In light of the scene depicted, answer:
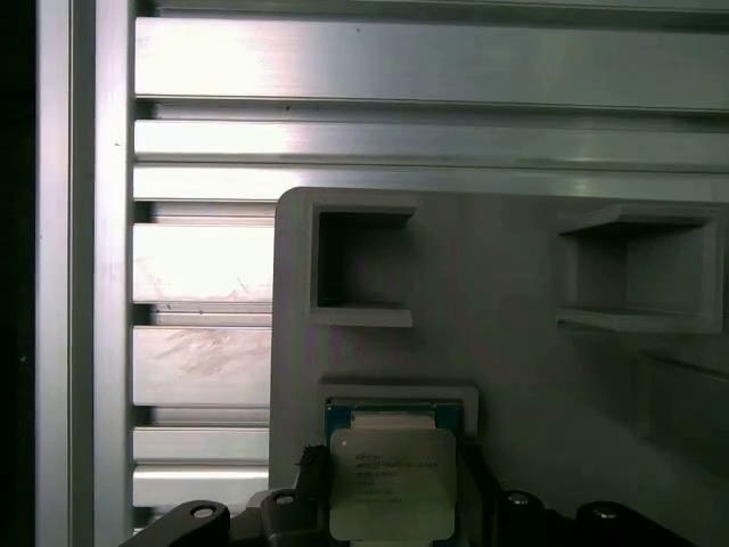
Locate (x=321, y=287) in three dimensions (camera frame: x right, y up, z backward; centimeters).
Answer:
(-1.4, -0.3, -14.9)

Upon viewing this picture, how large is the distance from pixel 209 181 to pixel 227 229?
0.066 ft

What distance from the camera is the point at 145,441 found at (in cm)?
17.7

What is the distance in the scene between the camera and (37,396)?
0.172 m

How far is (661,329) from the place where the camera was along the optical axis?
0.441 feet

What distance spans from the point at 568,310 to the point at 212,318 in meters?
0.137

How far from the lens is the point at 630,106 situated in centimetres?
17.8

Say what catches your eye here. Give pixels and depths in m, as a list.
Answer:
- cpu [393, 483]: 0.151 m
- grey tray [501, 275]: 0.172 m

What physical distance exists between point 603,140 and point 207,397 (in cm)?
18.7

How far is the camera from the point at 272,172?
17.6 centimetres

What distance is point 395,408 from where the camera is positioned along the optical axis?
16.0 centimetres

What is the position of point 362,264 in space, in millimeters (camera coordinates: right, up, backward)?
(0, 6, -171)

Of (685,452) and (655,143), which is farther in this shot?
(655,143)

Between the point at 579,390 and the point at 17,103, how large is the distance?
246mm

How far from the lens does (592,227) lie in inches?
6.06

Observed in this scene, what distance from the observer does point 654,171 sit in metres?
0.179
